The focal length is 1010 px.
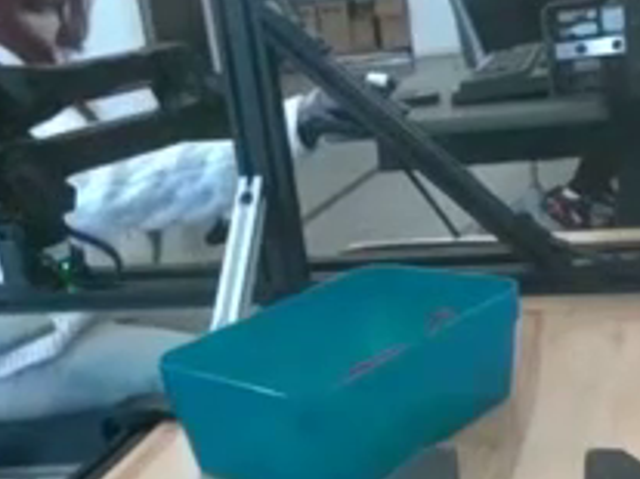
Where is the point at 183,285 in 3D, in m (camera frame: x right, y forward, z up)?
(-0.113, 0.872, -0.041)

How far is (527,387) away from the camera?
0.60 meters

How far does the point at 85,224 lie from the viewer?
95.2 cm

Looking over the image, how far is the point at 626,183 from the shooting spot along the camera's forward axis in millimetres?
1206

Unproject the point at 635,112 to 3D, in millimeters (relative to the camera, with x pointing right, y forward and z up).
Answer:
(378, 1175, 151)

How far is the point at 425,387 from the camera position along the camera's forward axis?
525mm

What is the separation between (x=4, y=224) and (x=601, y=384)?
548 mm

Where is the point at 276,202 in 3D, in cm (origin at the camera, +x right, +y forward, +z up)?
(-3.1, 81.0, 2.8)

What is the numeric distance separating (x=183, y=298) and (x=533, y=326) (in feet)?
1.02

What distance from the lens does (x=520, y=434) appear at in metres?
0.54

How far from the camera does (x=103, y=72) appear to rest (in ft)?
2.83

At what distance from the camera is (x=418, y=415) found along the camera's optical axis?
52.7cm

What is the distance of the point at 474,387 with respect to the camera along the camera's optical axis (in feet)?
1.83

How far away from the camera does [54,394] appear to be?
731 mm
